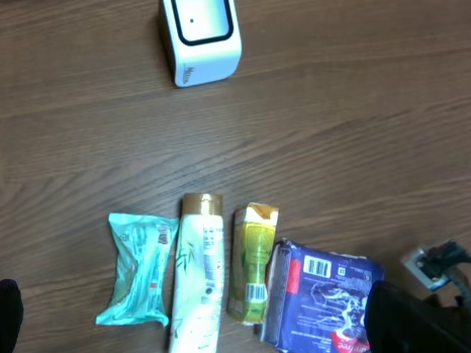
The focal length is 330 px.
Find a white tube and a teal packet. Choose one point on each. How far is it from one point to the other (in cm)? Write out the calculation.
White tube: pixel (201, 248), depth ≈ 37.4 cm
Teal packet: pixel (145, 234), depth ≈ 38.4 cm
Gap across the image ≈ 6.7 cm
Depth gap = 38.4 − 37.4 = 1.0 cm
Straight-line distance = √(gap across the image² + depth gap²) = √(6.7² + 1.0²) = 6.8 cm
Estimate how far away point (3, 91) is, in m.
0.422
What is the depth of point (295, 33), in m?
0.505
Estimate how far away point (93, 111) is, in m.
0.434
